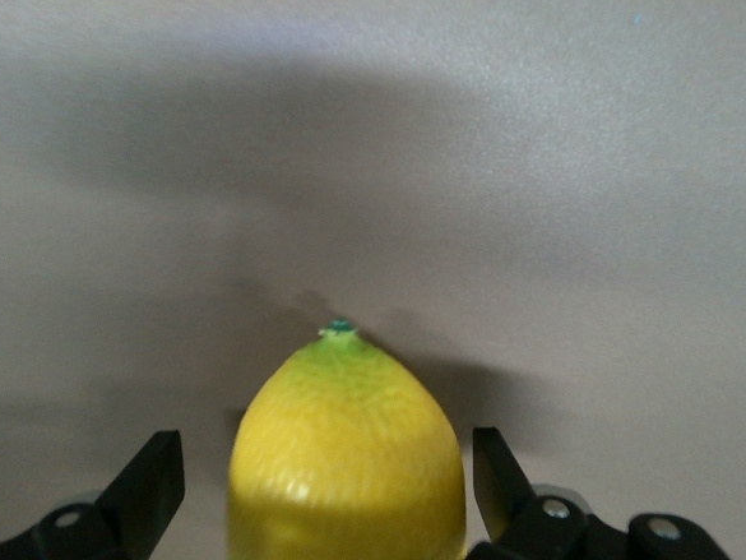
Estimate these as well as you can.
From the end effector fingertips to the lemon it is 55 millimetres.
